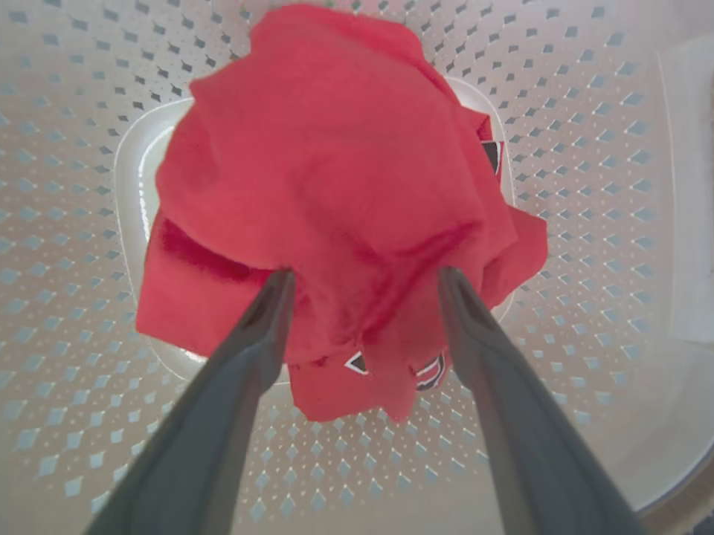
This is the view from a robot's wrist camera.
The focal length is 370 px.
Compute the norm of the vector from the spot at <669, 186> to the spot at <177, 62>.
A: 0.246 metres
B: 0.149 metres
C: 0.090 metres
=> A: 0.246 metres
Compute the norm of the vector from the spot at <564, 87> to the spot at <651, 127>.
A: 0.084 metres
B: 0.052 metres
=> B: 0.052 metres
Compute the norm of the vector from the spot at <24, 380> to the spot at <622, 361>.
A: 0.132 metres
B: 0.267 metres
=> B: 0.267 metres
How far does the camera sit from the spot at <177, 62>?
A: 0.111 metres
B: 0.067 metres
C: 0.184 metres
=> C: 0.184 metres
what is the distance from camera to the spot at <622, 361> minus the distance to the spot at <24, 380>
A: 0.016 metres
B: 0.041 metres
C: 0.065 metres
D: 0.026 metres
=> B: 0.041 metres
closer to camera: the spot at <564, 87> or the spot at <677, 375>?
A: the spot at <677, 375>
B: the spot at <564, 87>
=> A: the spot at <677, 375>
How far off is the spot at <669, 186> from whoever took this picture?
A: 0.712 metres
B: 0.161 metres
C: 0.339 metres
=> B: 0.161 metres
